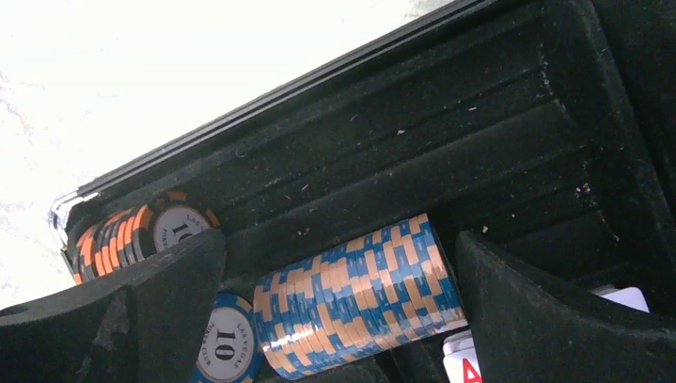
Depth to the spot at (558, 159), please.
0.141 m
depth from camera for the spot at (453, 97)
0.147 m
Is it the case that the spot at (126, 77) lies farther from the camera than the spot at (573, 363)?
yes
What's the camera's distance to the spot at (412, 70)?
0.134 m
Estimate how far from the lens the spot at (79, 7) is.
0.181 m
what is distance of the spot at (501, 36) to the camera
0.130 m
